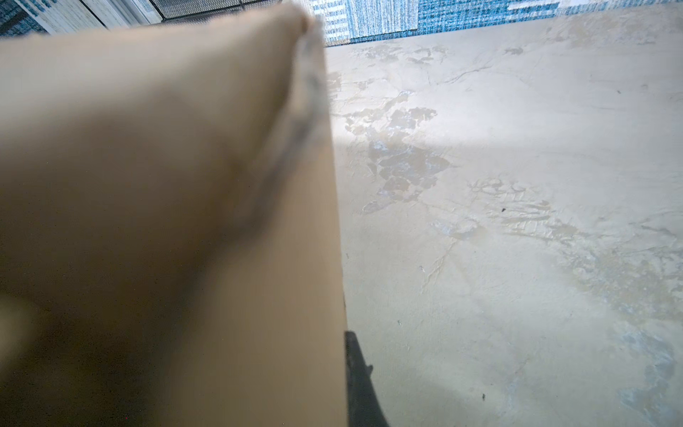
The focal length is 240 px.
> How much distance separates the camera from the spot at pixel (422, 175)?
28.8 cm or so.
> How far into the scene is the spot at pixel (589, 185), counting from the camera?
23.6 cm.
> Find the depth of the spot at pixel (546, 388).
It's about 17.8 cm away.
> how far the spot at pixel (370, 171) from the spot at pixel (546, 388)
Around 24.3 cm, point to point.
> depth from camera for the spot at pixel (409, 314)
Depth: 22.2 cm.
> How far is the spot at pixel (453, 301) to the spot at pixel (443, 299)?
approx 0.8 cm
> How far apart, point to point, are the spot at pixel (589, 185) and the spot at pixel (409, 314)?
That's roughly 21.4 cm.
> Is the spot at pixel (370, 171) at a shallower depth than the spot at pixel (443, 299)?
No
